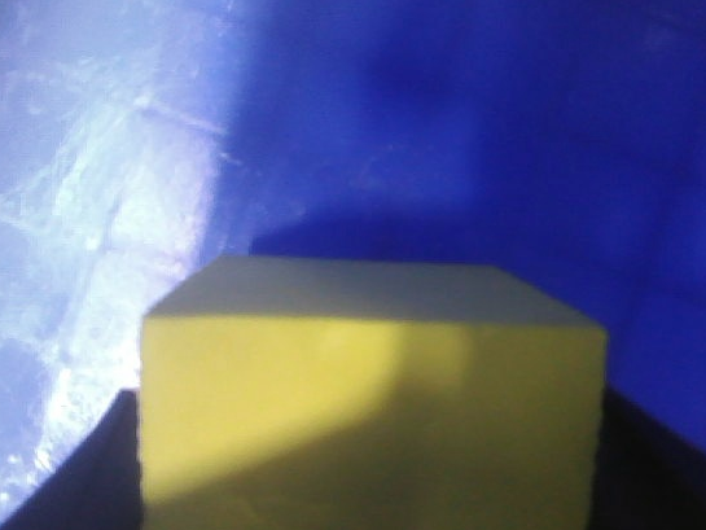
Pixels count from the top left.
Input: Say how far the spot at <416, 350> is from the spot at <108, 150>. Give it in mm. Digits only.
Output: 89
Input: Checking: how far is the yellow foam block located at <368, 420> from my camera right now in mm? Digits only.
Output: 77
